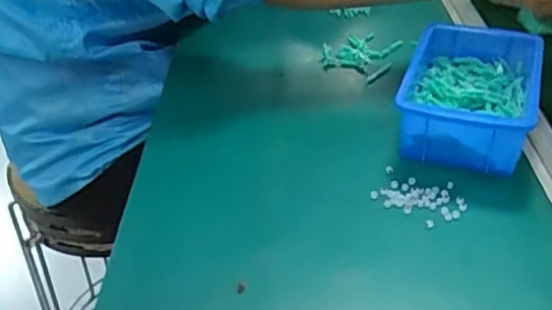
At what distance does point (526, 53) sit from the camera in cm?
50.5

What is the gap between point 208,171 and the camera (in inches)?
18.71

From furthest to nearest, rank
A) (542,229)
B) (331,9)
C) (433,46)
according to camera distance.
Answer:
(331,9) > (433,46) > (542,229)

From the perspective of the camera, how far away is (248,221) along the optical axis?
0.424 meters

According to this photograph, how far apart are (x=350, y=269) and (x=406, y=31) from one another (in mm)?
312

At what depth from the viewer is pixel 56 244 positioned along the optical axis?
0.827 meters

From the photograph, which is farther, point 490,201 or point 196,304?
point 490,201

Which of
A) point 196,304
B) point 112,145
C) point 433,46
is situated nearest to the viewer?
point 196,304

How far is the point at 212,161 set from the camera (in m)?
0.486

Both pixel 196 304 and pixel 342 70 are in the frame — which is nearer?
pixel 196 304

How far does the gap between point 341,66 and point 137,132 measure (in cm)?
25.9

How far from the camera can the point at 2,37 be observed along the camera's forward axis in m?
0.654

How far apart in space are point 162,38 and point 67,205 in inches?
10.65

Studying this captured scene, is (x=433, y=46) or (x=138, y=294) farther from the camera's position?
(x=433, y=46)

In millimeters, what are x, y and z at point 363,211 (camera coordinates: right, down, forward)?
(62, 40, 427)

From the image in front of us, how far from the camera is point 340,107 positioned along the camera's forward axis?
1.688 ft

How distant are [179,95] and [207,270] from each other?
28.0 cm

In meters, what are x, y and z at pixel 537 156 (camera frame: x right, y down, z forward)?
(0.199, 0.001, 0.456)

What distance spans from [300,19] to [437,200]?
274 millimetres

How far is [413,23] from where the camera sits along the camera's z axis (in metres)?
0.611

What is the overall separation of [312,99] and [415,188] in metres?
0.135

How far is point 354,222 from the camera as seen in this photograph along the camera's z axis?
42.0cm

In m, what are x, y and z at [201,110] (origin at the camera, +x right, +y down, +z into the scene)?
(-0.073, -0.043, 0.587)
